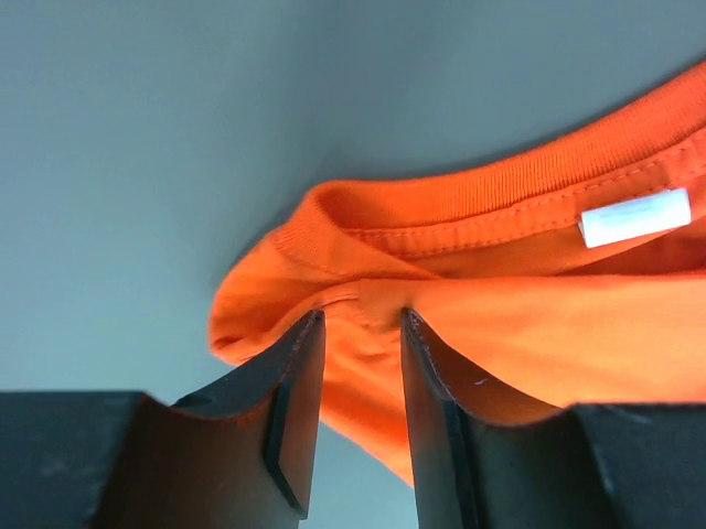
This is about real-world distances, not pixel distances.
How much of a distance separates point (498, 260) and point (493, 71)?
0.193ft

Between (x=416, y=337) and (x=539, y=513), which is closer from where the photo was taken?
(x=539, y=513)

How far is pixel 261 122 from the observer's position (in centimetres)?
13.5

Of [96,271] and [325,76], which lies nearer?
[325,76]

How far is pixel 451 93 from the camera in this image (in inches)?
5.03

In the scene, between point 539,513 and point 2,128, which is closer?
point 539,513

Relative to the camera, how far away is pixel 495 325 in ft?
0.502

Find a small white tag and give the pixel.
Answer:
[634,217]

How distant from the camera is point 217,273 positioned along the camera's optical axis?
6.32 inches

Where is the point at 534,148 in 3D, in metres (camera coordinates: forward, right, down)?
(0.133, 0.054, -0.036)

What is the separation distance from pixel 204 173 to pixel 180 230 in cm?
2.4

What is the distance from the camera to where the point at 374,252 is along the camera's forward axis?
13.7cm

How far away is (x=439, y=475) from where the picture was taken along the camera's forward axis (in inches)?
2.83

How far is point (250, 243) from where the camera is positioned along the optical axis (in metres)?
0.154

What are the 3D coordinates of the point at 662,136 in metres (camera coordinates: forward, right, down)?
(0.124, 0.088, -0.038)

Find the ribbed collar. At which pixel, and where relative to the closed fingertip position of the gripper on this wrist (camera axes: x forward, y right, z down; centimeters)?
[485, 193], offset (-1.1, 4.0, -4.2)

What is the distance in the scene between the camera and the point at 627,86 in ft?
0.406

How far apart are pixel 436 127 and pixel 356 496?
17.9cm

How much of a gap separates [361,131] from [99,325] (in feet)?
0.435
